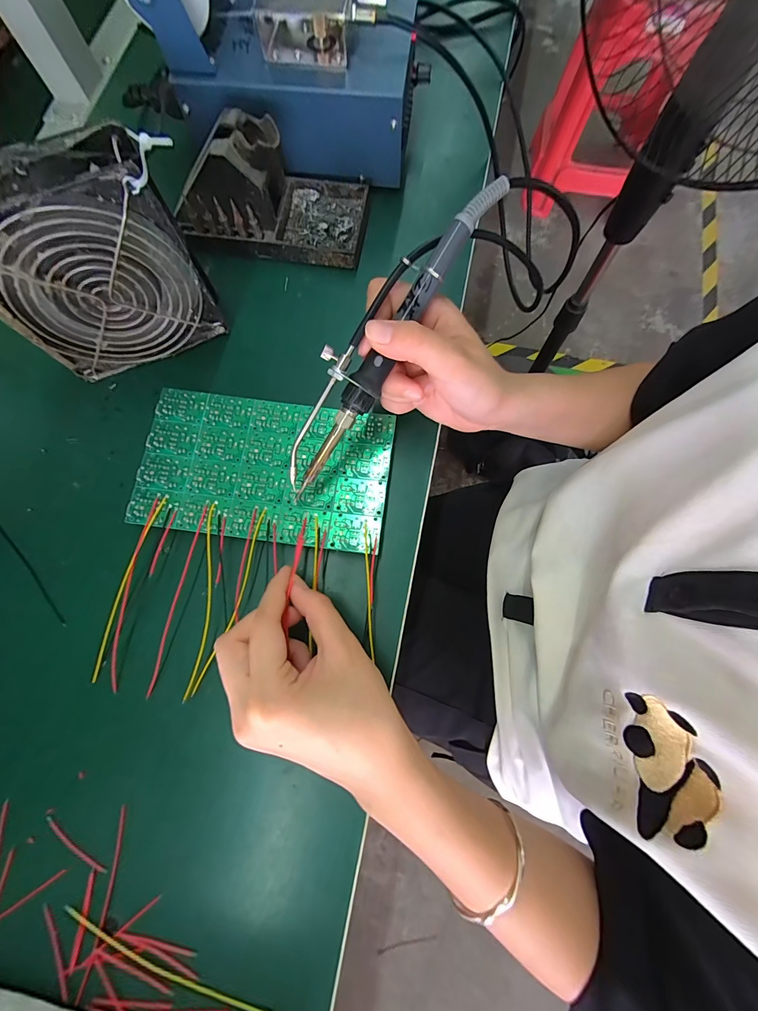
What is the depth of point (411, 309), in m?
0.206
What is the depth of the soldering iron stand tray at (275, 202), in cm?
29.7
